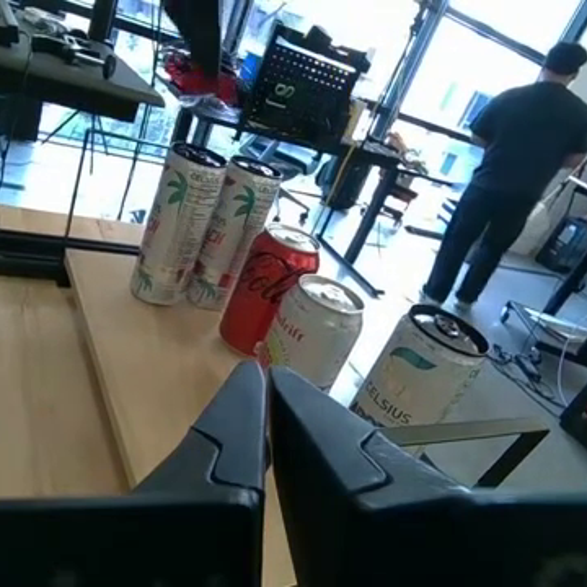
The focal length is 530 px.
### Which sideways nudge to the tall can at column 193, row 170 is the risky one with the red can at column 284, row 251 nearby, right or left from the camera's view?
right

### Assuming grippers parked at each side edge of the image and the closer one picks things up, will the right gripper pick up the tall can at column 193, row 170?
no

